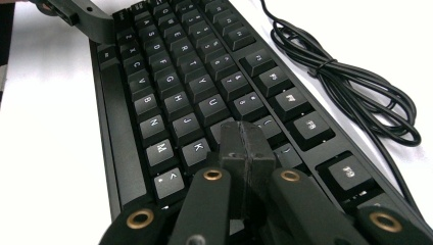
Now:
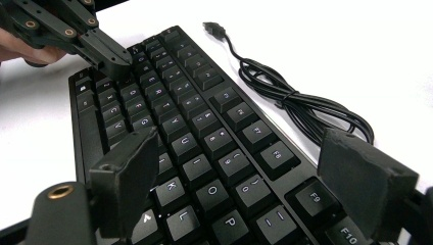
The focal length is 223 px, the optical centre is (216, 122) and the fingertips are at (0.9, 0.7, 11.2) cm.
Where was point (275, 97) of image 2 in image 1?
[309, 64]
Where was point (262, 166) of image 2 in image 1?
[294, 135]
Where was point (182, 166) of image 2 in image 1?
[209, 128]
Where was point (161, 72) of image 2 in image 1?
[188, 27]
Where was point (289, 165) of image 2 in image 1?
[323, 137]
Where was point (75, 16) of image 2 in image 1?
out of view
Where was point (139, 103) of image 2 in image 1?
[164, 59]
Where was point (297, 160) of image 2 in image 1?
[332, 133]
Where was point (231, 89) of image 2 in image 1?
[264, 51]
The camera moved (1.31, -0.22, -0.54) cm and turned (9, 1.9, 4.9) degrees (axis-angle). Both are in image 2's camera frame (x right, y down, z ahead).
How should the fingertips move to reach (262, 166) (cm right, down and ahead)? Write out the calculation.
Same point in image 1: (294, 135)
Lens distortion: small
Without the rotation = (294, 135) rotated by (-9, -1.9, -4.9) degrees = (290, 164)
Parallax in x = 290 - 262 = 28 px
Pixels from centre = 290 - 216 = 74 px
Depth = (focal length * move right - pixels from centre * move ahead) / parallax = (223 * 1.31 - 74 * (-0.54)) / 28 = (292.13 - (-39.96)) / 28 = 332.09 / 28 = 11.9 cm
Right of the camera = (x - centre x) * depth / focal length = (262 - 216) * 11.9 / 223 = 2.5 cm
Down from the camera = (y - centre y) * depth / focal length = (166 - 122) * 11.9 / 223 = 2.3 cm
Offset = (right, down, depth) - fingertips = (2.5, 2.3, 11.9) - (0.9, 0.7, 11.2) = (1.6, 1.6, 0.7) cm
Is that point where the fingertips would close? no
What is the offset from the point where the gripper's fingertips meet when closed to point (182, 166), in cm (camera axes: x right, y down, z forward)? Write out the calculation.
Same point in image 1: (209, 128)
Lens distortion: small
Without the rotation = (209, 128) rotated by (-9, -1.9, -4.9) degrees = (203, 164)
Parallax in x = 203 - 182 = 21 px
Pixels from centre = 203 - 216 = -13 px
Depth = (focal length * move right - pixels from centre * move ahead) / parallax = (223 * 1.31 - (-13) * (-0.54)) / 21 = (292.13 - 7.02) / 21 = 285.11 / 21 = 13.6 cm
Right of the camera = (x - centre x) * depth / focal length = (182 - 216) * 13.6 / 223 = -2.1 cm
Down from the camera = (y - centre y) * depth / focal length = (166 - 122) * 13.6 / 223 = 2.7 cm
Offset = (right, down, depth) - fingertips = (-2.1, 2.7, 13.6) - (0.9, 0.7, 11.2) = (-3.0, 2.0, 2.4) cm
Is that point where the fingertips would close? no
